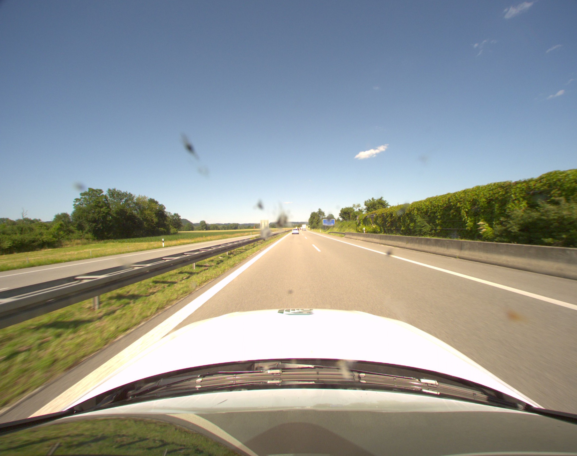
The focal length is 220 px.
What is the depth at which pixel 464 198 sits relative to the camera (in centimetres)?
1199

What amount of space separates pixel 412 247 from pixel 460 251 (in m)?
4.14

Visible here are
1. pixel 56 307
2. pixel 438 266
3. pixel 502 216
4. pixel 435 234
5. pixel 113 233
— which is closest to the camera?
pixel 56 307

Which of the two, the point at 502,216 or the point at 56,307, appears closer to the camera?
the point at 56,307

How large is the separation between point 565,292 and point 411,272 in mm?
3194

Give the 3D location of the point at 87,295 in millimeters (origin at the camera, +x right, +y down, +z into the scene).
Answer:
(-3418, 1124, 3602)

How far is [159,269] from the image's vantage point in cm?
549

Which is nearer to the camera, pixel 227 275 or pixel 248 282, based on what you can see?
pixel 248 282

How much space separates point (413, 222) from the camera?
57.8 feet

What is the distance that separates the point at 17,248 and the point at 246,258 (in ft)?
174

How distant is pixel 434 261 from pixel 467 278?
3.41m

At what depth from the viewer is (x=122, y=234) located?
7501 cm

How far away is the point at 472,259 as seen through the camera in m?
9.64

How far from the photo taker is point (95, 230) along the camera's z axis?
6379cm

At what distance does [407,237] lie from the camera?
15684mm

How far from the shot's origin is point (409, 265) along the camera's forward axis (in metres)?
8.48

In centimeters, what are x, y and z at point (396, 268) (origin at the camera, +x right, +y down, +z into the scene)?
(379, 150, 789)

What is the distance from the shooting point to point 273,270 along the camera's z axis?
25.3 feet

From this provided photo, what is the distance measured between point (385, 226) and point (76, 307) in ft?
77.5

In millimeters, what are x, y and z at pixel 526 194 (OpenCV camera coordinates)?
(9819, -1352, 9050)

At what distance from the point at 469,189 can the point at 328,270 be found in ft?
33.6

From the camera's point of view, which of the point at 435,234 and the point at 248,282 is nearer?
the point at 248,282

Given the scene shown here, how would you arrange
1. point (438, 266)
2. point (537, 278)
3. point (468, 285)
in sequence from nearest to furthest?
point (468, 285), point (537, 278), point (438, 266)
